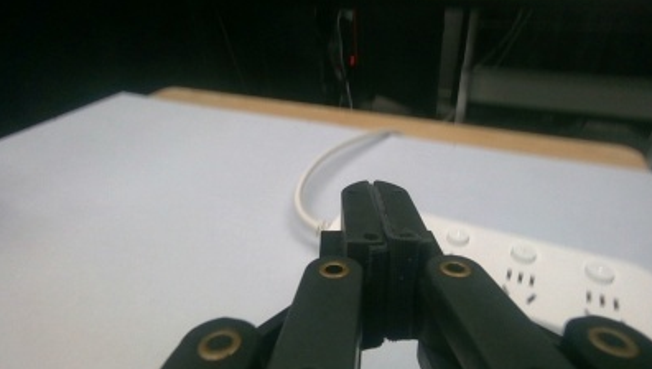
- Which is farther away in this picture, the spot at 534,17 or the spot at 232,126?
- The spot at 534,17.
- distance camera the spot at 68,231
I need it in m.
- 0.32 metres.
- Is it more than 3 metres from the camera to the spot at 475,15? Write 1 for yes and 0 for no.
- 0
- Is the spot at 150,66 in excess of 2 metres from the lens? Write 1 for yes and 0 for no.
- 0
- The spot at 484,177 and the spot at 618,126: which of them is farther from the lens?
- The spot at 618,126.
